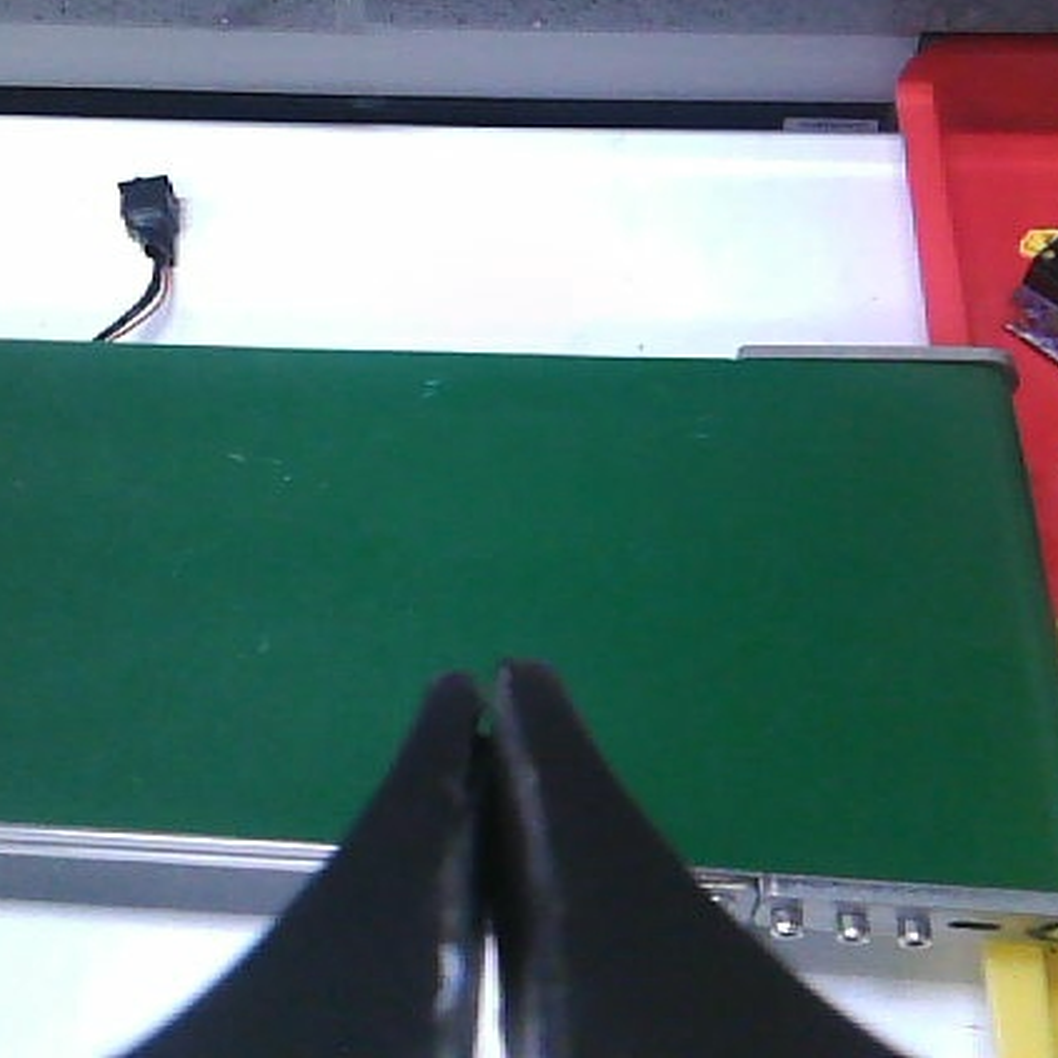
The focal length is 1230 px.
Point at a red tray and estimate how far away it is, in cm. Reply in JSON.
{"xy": [1001, 113], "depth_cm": 49.0}
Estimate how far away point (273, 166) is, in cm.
52.0
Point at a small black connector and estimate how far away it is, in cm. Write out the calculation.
Location: (151, 208)
Endpoints: (150, 178), (150, 256)
Span in the image = 256 - 178 = 78 px
Real span: about 3.3 cm
Distance from the camera = focal length * real span / span in the image = 1230 * 3.3 / 78 = 52.0 cm
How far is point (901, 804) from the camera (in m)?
0.29
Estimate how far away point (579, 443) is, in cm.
35.0
